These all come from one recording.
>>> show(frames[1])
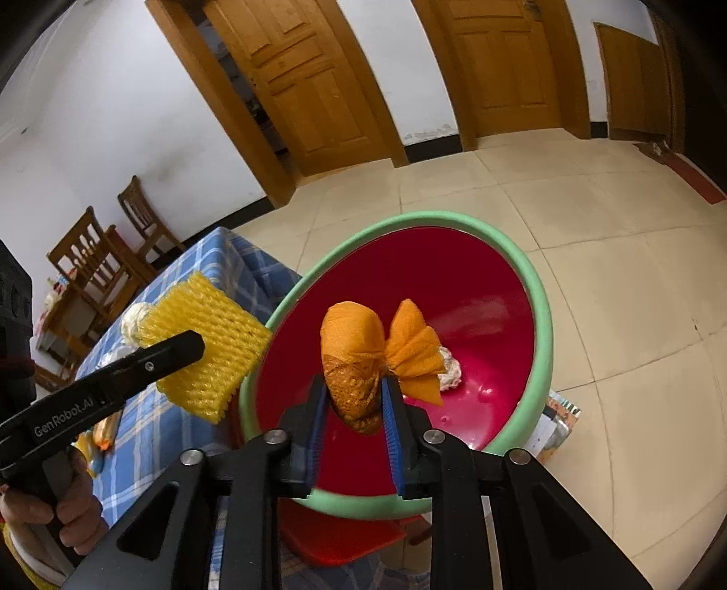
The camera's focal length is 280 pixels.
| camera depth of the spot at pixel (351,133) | 164cm |
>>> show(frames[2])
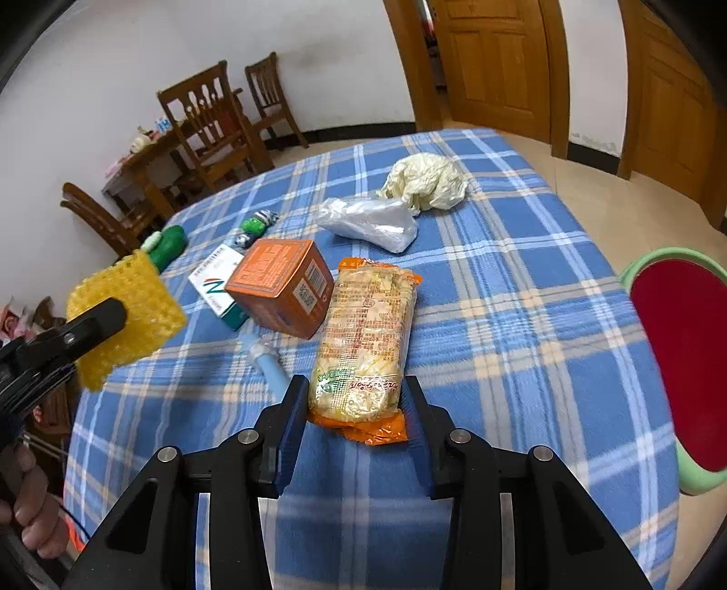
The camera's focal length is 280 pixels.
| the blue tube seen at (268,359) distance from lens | 15cm |
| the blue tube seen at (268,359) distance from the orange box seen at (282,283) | 4cm |
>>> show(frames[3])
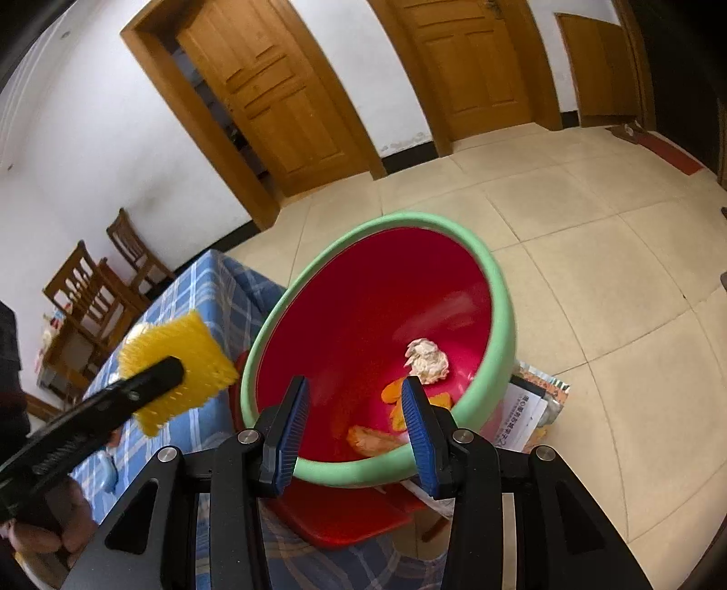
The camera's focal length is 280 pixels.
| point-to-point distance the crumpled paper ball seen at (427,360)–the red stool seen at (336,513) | 25cm |
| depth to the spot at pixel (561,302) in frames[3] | 66cm |
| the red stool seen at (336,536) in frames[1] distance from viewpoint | 18cm |
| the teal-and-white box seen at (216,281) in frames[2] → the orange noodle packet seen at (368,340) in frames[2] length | 15cm |
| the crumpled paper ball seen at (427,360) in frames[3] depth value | 39cm |
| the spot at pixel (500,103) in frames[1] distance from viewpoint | 128cm |
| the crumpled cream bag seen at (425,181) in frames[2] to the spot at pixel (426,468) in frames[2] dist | 19cm |
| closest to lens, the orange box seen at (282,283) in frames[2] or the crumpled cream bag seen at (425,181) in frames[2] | the orange box |
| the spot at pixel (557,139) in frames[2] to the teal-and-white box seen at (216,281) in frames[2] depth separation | 87cm |
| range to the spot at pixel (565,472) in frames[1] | 41cm |
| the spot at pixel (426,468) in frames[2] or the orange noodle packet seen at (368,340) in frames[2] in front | the spot at pixel (426,468) in frames[2] |
